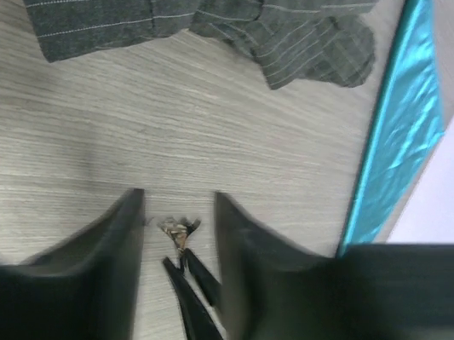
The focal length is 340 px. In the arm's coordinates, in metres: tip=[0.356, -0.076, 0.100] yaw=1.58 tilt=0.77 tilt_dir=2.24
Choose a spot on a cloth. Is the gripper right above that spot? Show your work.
Cloth: at (285, 5)
Where the gripper would land: (96, 137)
Gap right in the image ~ 0.089 m
Gap up in the image ~ 0.076 m
Image right, in the arm's axes = (cos(yaw), sin(yaw)) = (cos(1.58), sin(1.58)) = (-0.009, 1.000)
Image up, in the arm's axes = (-sin(yaw), cos(yaw)) = (-1.000, -0.009)
Move = gap right * image right + gap up * image up = 0.089 * (-0.009, 1.000) + 0.076 * (-1.000, -0.009) = (-0.077, 0.088) m
New position = tip + move = (0.356, -0.076) + (-0.077, 0.088) = (0.279, 0.012) m
Distance to move = sqrt((-0.077)**2 + 0.088**2) = 0.117 m
Lined up (within 0.02 m)? 0.117 >= 0.02, so no
